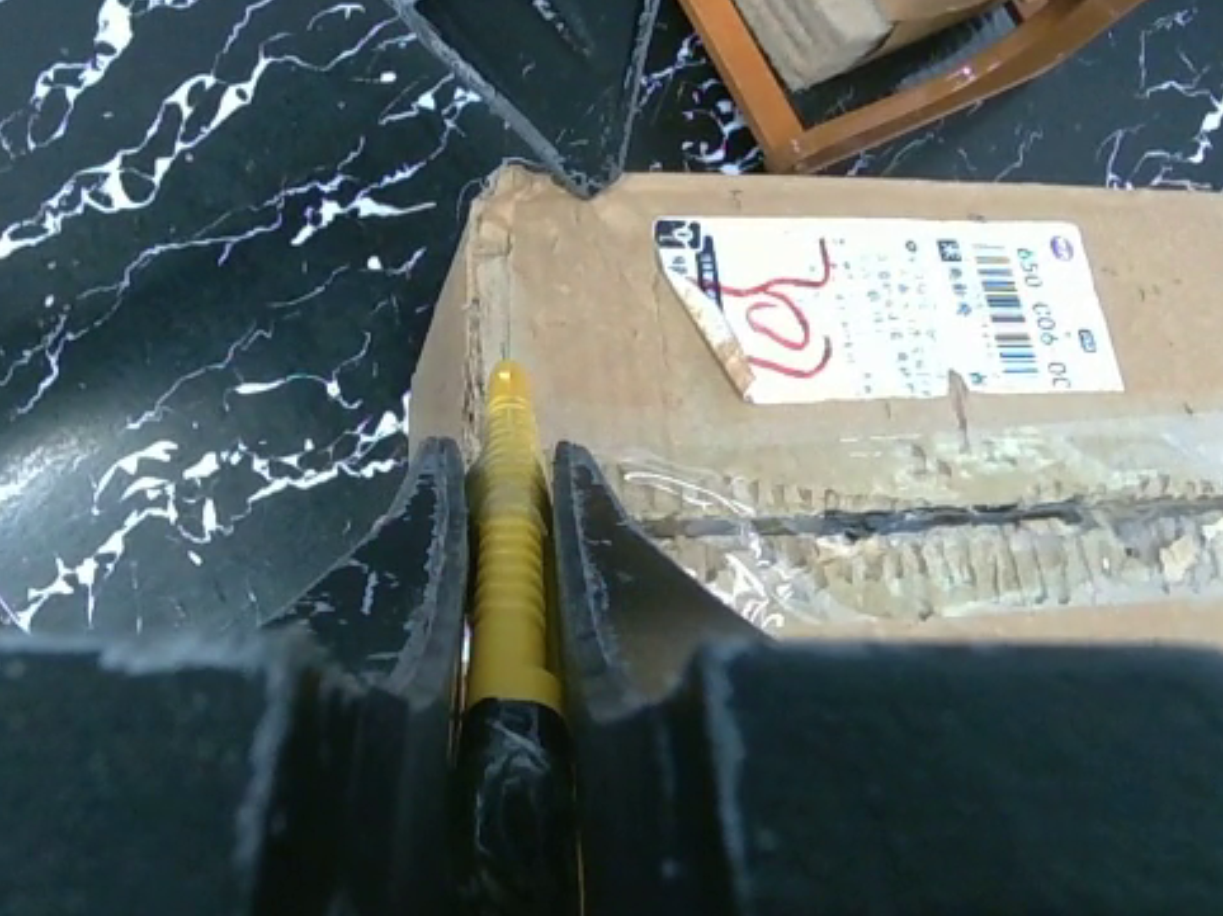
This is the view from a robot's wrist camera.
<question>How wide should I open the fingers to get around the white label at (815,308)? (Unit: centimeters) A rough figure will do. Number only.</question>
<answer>5</answer>
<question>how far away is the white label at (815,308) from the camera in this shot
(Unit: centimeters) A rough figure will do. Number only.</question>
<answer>26</answer>
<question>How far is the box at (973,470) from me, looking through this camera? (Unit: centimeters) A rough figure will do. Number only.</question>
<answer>25</answer>
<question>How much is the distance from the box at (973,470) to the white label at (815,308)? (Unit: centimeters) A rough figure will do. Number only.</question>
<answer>6</answer>
